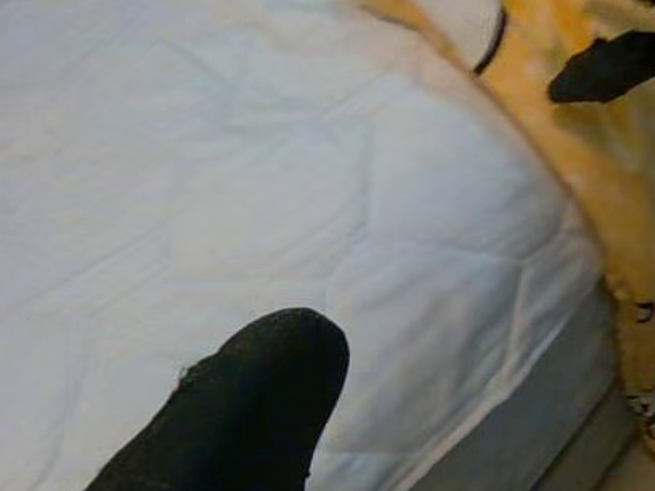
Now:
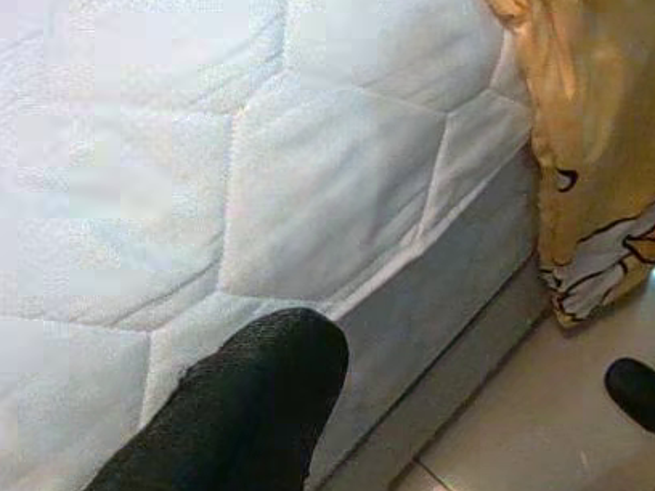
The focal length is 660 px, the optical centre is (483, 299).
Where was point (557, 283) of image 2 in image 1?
[644, 408]
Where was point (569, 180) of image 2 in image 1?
[648, 311]
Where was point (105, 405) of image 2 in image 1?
out of view
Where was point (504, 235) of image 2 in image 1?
[586, 367]
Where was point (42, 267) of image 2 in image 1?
hidden
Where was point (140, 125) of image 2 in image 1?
[244, 299]
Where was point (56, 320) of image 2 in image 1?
hidden
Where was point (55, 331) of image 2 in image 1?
out of view
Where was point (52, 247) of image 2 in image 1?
hidden
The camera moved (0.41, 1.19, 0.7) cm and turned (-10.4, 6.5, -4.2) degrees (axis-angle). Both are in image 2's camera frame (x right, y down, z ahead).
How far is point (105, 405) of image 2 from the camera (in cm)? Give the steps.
Match in image 1: out of view, so can't triangulate
Depth by eye ≈ 29.3 cm
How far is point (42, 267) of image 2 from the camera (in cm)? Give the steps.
Match in image 1: hidden, so can't triangulate
Depth by eye ≈ 28.7 cm
